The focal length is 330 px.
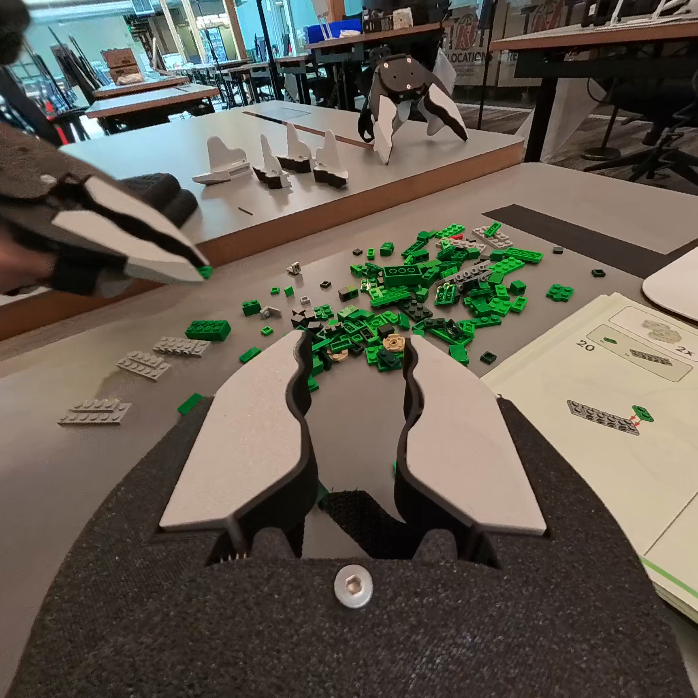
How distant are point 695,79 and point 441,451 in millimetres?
1699

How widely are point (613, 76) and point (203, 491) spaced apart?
1.94m

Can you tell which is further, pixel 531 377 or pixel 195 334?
pixel 195 334

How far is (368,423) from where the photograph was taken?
197mm

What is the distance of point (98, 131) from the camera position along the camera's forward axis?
3.63m

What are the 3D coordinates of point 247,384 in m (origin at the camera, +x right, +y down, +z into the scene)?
(-0.030, 0.011, 0.098)

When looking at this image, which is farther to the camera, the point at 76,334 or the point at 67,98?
the point at 67,98

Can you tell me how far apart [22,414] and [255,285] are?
20.7 centimetres

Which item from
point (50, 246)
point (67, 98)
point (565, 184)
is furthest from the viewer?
point (67, 98)

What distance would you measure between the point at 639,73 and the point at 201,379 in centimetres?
182.0

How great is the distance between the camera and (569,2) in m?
3.22

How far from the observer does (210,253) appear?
1.214 ft

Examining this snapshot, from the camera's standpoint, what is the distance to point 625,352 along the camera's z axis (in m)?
0.21

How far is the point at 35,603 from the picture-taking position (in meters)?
0.15

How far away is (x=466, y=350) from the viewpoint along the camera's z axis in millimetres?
232

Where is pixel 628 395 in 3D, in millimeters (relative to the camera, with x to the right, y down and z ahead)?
(162, 28, 184)

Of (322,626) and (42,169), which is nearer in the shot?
(322,626)

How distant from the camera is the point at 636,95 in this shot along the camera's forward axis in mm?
1607

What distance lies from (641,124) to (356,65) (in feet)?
8.38

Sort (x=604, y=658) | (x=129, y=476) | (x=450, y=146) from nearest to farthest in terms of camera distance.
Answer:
(x=604, y=658) < (x=129, y=476) < (x=450, y=146)

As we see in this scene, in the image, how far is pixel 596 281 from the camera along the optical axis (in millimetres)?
269

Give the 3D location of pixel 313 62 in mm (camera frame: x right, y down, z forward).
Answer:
(-338, -2799, 3330)

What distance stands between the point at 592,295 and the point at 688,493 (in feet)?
0.54
